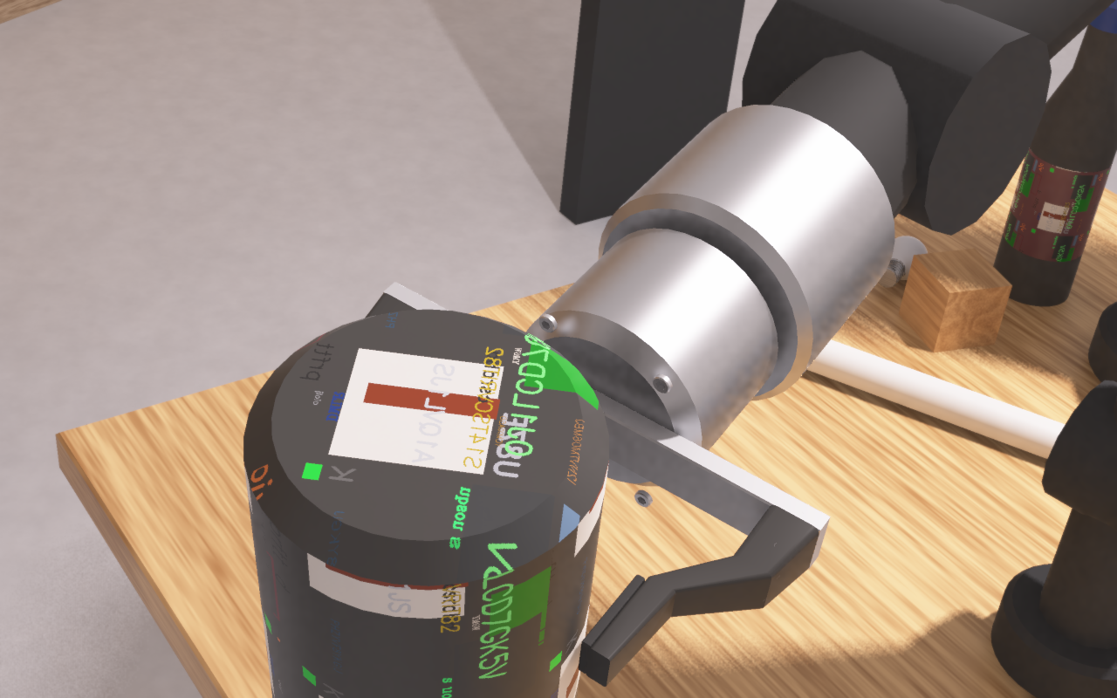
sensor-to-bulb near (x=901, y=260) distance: 116.0 cm
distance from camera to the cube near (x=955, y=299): 108.4 cm
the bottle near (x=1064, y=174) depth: 111.0 cm
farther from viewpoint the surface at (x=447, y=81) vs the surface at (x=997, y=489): The surface at (x=447, y=81)
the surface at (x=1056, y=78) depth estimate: 369.4 cm
